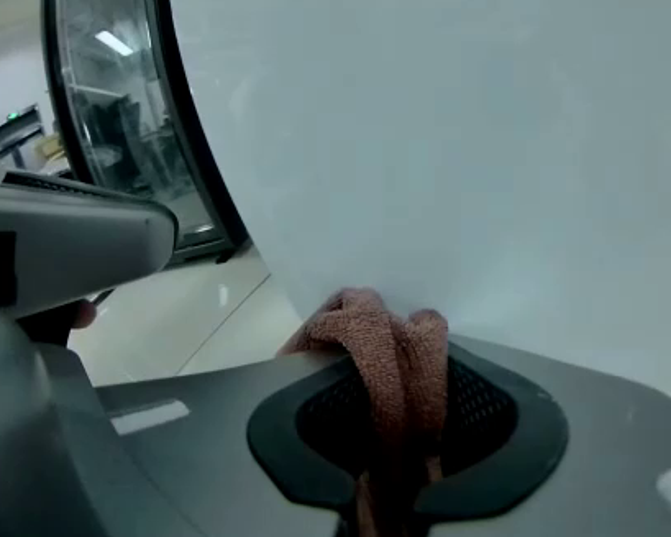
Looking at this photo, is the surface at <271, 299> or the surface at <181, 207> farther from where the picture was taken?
surface at <181, 207>
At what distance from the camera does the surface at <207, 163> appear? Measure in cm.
37.6
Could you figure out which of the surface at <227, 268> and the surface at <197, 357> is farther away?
surface at <227, 268>
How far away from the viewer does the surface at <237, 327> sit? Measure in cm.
34.0
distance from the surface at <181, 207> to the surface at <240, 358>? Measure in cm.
32.0
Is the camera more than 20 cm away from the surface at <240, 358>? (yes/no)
Yes
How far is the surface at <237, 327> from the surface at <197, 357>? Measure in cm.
6.8
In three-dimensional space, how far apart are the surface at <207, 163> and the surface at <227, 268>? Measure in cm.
17.9
